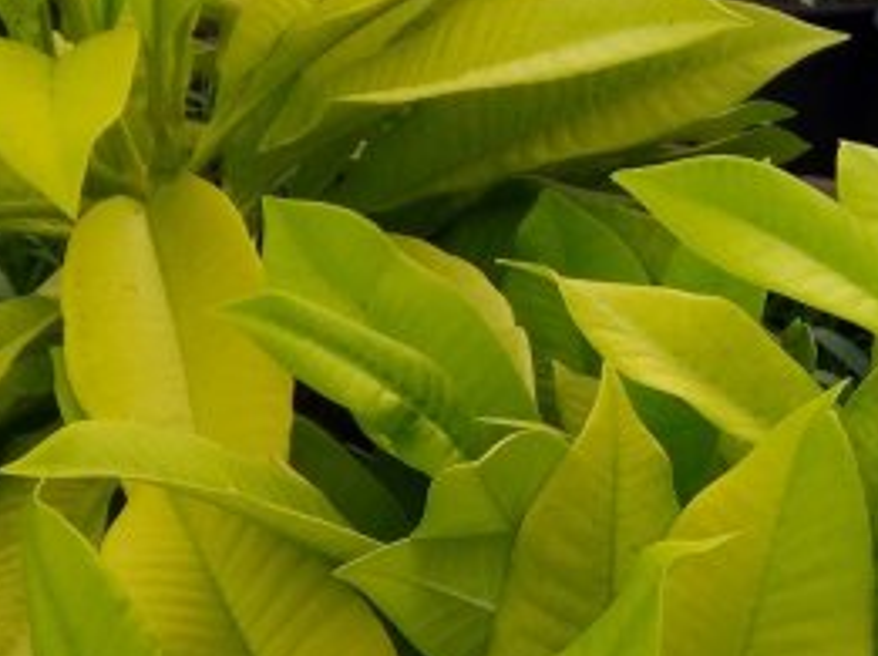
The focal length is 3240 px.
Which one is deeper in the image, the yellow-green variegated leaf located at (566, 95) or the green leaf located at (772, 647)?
The yellow-green variegated leaf.
